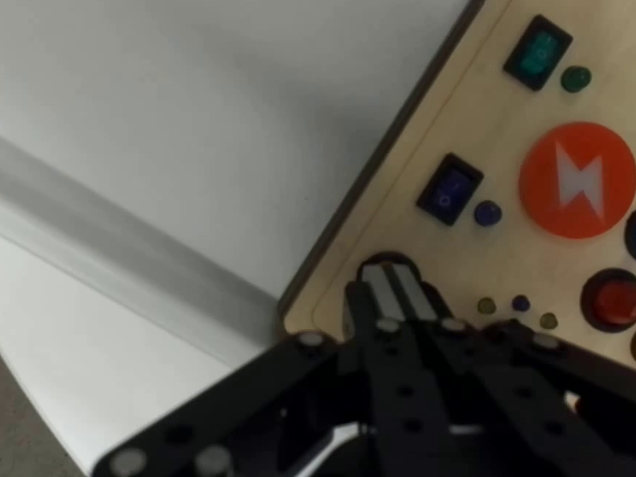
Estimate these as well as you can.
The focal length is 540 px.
farther from viewpoint pixel (426, 302) vs pixel (115, 223): pixel (115, 223)
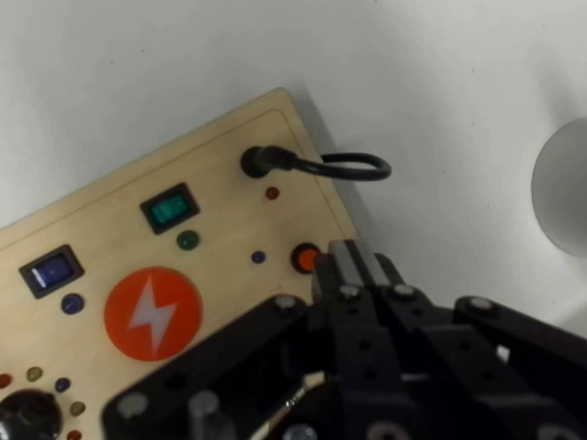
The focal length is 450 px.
farther from viewpoint pixel (211, 284) vs pixel (124, 408): pixel (211, 284)
